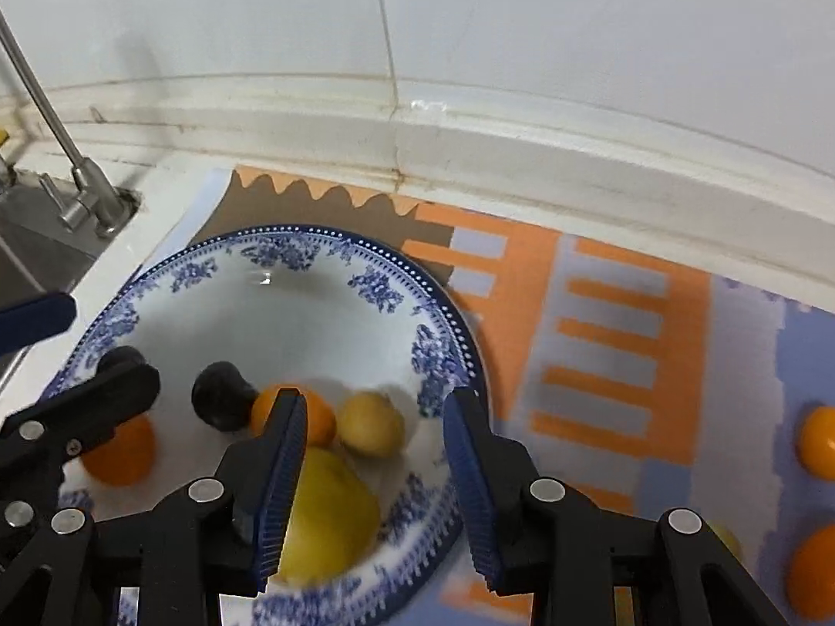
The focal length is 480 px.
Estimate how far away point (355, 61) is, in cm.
25.7
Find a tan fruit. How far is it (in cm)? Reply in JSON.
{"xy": [372, 422], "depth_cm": 16.9}
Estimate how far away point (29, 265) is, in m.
0.34
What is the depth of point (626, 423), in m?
0.17
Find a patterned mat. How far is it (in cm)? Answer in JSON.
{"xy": [622, 328], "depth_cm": 20.0}
